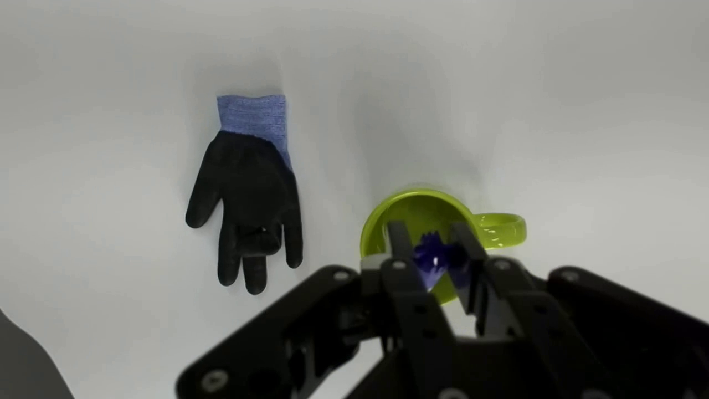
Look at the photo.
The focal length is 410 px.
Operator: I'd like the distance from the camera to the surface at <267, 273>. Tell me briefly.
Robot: 16.4 in or so.
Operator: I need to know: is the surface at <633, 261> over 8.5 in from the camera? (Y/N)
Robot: Y
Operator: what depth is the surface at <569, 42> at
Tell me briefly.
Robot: Roughly 13.5 in.
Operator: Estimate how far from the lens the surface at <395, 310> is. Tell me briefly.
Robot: Its depth is about 3.9 in.
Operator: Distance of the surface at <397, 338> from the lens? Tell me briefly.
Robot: About 3.7 in.
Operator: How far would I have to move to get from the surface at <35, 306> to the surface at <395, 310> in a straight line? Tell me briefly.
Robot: That's roughly 21.6 in.
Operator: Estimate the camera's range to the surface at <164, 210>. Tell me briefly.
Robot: I'd say 17.0 in.
